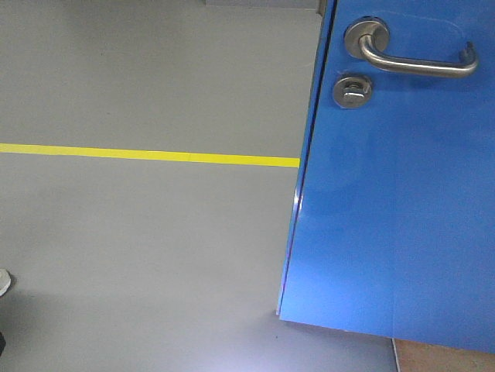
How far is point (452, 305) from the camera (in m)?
0.983
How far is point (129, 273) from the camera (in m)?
1.395
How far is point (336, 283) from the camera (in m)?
0.994
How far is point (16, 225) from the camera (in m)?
1.533
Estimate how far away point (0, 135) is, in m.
1.822
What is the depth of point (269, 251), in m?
1.446
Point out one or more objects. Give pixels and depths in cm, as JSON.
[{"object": "white shoe", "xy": [5, 279], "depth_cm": 131.7}]
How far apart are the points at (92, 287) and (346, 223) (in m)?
0.997
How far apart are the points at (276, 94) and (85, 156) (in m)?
1.030
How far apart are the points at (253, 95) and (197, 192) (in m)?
0.713
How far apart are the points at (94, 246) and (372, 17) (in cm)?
134.6
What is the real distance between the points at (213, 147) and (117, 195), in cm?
48.4
